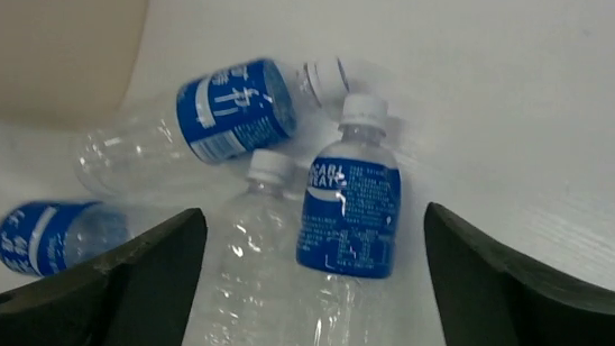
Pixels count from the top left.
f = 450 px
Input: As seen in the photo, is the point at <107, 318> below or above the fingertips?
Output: below
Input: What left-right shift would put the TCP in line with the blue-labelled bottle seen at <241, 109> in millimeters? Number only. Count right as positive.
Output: -52
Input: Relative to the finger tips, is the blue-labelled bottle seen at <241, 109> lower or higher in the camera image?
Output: higher
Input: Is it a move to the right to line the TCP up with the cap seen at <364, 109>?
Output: yep
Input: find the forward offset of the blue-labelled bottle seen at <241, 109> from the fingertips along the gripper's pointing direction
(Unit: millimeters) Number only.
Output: 132
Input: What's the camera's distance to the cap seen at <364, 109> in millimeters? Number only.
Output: 290
